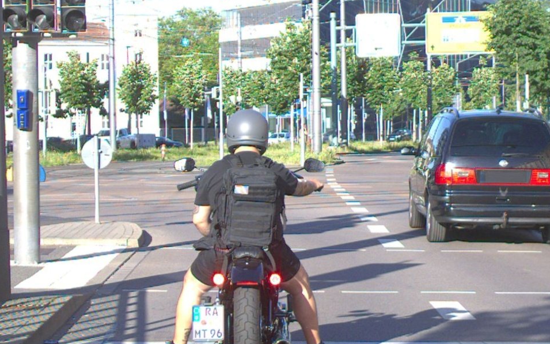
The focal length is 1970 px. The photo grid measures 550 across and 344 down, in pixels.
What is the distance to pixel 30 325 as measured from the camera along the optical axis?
1355 centimetres

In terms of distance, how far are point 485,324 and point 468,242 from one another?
9806 millimetres

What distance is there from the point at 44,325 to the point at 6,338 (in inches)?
41.2

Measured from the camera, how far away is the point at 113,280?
1834 centimetres

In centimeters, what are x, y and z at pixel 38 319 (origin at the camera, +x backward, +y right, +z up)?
(-1395, -167, -103)

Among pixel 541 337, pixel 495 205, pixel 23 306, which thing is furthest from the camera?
pixel 495 205

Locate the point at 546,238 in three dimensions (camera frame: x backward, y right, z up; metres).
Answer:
(-25.81, 3.55, -0.86)

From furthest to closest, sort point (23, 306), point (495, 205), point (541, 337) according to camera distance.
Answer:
point (495, 205), point (23, 306), point (541, 337)

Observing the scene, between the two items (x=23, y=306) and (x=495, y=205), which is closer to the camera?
(x=23, y=306)

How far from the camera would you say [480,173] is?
955 inches

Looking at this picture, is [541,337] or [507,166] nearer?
[541,337]

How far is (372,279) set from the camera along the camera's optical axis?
18.9m

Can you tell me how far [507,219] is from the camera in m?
24.2

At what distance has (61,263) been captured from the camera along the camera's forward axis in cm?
2044

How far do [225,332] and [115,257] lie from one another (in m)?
10.1

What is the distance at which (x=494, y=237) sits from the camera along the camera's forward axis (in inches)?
1018

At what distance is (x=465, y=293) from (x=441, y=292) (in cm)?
29

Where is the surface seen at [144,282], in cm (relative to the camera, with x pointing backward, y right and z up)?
(-1844, -122, -102)

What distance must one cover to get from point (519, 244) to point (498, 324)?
9532 mm

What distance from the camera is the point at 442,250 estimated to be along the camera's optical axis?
23296 mm

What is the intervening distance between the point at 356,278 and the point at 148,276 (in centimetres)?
200

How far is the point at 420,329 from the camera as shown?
14.5 meters

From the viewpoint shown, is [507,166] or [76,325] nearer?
[76,325]
